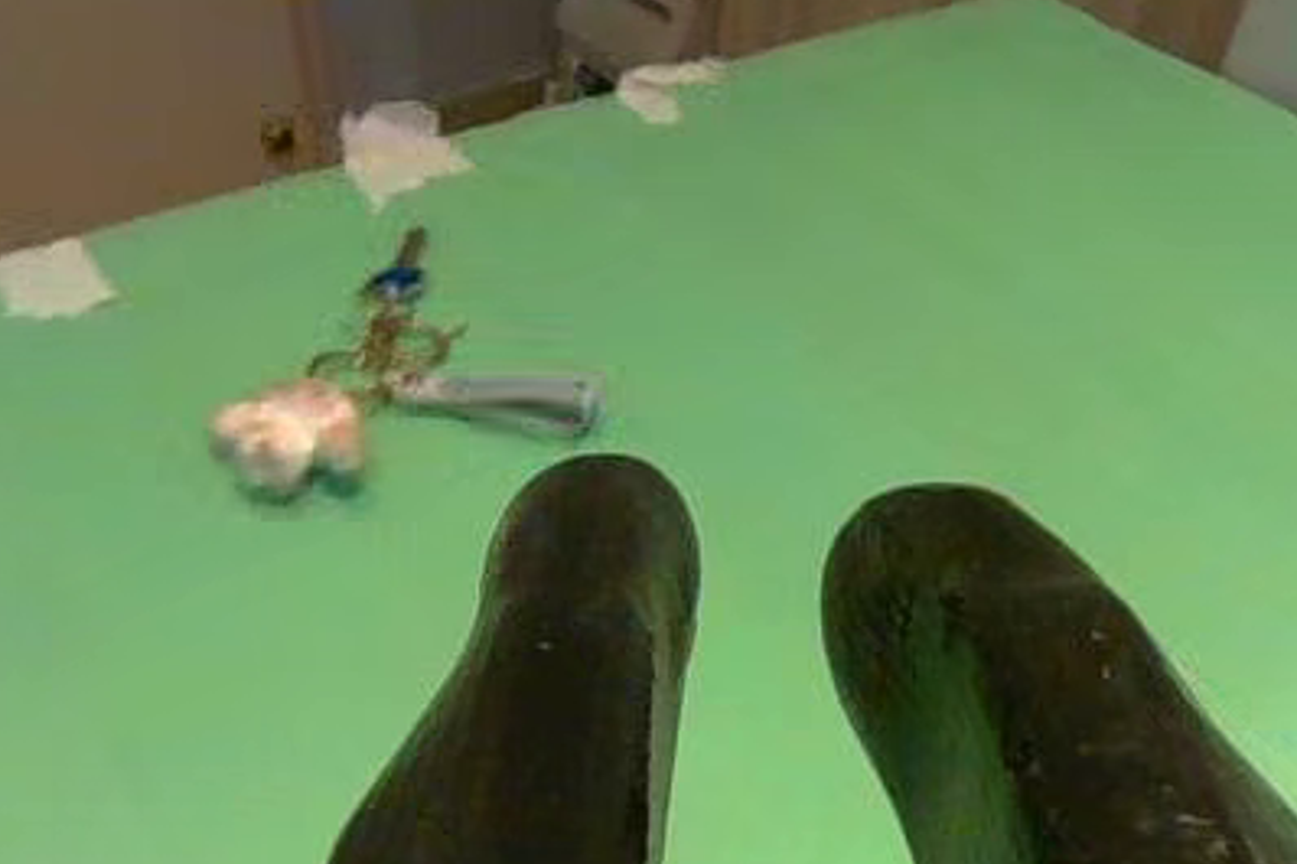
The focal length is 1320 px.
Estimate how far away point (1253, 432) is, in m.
0.431
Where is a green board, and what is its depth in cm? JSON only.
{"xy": [60, 705], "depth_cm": 33.0}
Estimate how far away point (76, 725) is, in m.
0.326
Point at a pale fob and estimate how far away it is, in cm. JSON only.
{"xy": [281, 435], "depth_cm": 37.5}
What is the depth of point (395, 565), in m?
0.366
